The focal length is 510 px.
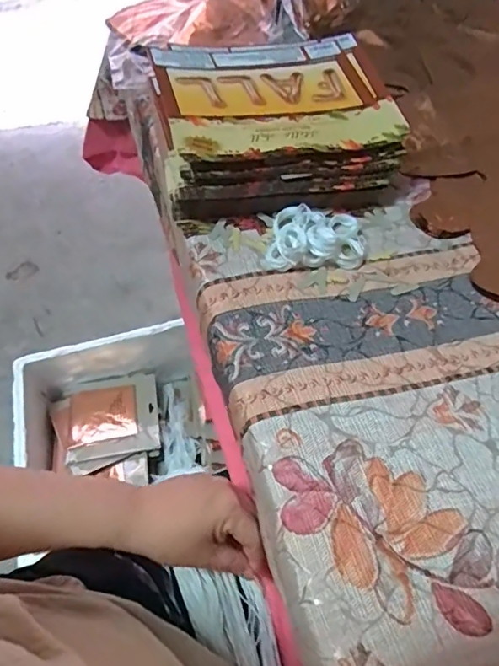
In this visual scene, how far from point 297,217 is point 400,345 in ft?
0.453

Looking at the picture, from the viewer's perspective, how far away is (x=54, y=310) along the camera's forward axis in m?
1.261

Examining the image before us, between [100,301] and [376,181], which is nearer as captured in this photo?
[376,181]

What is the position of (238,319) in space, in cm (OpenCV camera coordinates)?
(-0.8, -1.0, 39.5)

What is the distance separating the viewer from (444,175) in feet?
1.666

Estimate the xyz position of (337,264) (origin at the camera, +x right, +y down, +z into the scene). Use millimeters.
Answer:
(75, -59, 434)

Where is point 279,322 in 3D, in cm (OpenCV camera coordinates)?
(2.4, -0.8, 39.9)

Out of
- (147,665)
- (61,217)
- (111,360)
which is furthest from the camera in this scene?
(61,217)

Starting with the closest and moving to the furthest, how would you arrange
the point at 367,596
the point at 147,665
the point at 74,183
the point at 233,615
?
the point at 367,596 < the point at 147,665 < the point at 233,615 < the point at 74,183

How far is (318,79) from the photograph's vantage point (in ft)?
1.581

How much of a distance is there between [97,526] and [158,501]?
0.153 feet

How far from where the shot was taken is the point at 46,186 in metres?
1.688

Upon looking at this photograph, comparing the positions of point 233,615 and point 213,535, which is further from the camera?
point 233,615

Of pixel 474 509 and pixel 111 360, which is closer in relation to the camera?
pixel 474 509

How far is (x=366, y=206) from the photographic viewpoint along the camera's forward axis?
0.483 metres

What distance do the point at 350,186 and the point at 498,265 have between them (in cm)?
14.9

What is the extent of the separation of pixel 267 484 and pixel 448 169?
369 mm

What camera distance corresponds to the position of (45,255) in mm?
1353

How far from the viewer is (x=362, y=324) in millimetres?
407

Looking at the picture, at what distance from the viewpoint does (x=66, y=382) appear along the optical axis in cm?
98.2

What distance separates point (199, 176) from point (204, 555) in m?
0.297

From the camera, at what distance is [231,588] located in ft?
1.442

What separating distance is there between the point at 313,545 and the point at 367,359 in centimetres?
14.5
